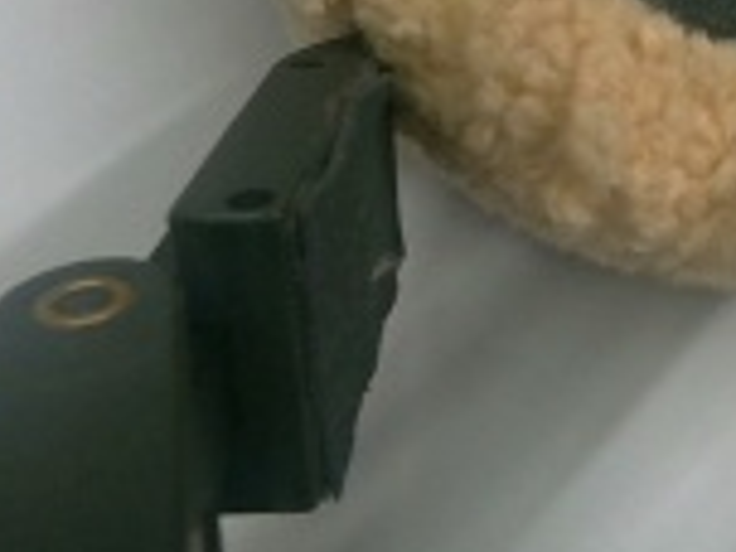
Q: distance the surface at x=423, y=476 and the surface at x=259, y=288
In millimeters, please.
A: 53 millimeters
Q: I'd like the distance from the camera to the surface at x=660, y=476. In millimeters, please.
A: 126 millimeters
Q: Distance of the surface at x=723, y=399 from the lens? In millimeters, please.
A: 129 millimeters
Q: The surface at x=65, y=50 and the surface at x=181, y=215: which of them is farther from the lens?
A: The surface at x=65, y=50
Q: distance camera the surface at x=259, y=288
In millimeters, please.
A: 78 millimeters
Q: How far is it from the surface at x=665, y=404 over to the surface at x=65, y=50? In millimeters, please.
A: 84 millimeters
